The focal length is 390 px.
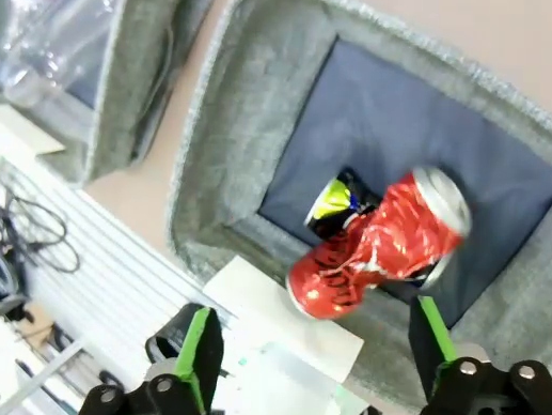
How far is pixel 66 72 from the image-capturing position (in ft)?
1.25

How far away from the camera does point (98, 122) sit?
271mm

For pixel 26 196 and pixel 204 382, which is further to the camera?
pixel 26 196

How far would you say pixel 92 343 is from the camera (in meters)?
0.76

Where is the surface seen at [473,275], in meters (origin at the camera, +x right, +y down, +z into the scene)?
(0.163, 0.055, 0.289)

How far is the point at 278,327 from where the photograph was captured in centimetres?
27.8

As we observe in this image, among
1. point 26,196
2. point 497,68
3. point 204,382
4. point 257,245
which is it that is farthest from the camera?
point 26,196

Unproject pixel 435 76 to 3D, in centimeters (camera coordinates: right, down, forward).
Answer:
(10.9, -9.2, 24.4)

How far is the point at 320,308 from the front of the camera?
0.865ft

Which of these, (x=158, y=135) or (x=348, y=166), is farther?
(x=158, y=135)

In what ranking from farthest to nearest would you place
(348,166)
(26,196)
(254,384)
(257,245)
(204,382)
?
(26,196) → (254,384) → (257,245) → (348,166) → (204,382)

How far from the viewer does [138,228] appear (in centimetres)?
41.1

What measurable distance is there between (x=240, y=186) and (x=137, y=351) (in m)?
0.54

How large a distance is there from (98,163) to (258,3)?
19.2 centimetres

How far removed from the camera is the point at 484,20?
23.2 cm

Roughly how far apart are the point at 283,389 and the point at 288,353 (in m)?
0.06

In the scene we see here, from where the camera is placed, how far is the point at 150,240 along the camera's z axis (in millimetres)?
409

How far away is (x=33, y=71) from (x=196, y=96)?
323 millimetres

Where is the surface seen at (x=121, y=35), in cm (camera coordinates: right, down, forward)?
(-10.7, -11.8, 23.6)

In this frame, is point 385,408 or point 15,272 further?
point 15,272

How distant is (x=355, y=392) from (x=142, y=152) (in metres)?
0.33

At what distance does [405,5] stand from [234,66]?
5.32 inches

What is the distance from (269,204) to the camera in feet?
1.10
